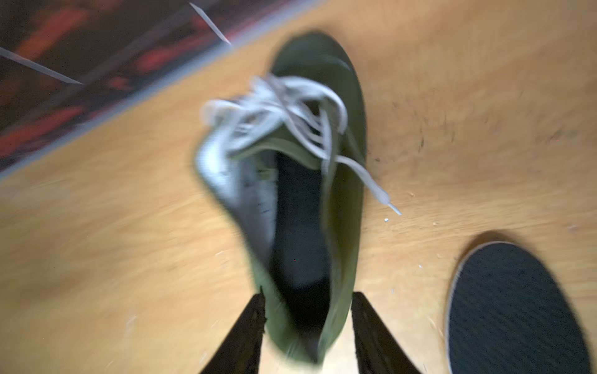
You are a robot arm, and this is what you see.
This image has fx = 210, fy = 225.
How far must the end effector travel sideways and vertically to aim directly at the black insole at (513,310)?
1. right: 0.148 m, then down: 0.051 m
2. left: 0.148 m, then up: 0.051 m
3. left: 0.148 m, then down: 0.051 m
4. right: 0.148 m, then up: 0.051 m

1. right: 0.148 m, then down: 0.051 m

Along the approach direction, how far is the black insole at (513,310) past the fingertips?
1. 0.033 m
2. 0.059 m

1. 0.033 m

